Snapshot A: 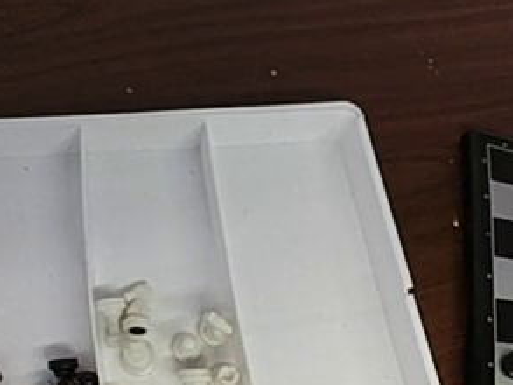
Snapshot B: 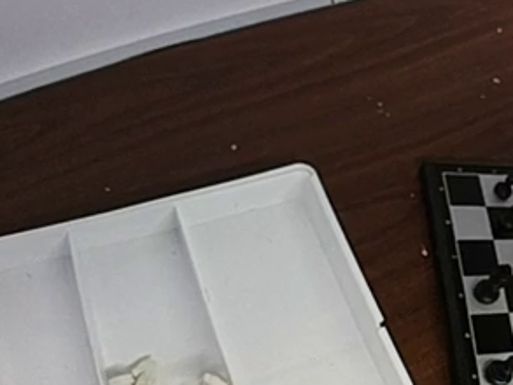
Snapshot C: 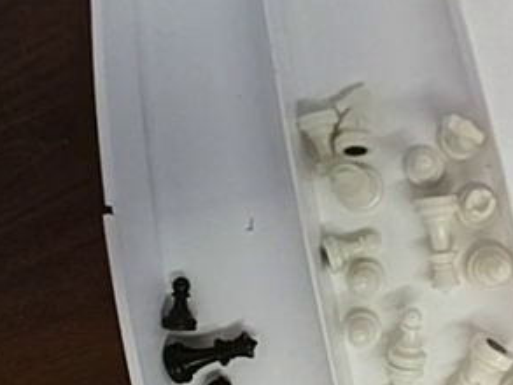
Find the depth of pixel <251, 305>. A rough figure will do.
263 mm

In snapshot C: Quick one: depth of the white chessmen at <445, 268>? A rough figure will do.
232 mm

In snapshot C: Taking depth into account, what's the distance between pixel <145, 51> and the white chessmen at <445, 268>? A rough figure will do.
181 mm

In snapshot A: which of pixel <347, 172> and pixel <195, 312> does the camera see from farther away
Pixel <347, 172>

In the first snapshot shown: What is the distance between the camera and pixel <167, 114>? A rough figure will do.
368 mm

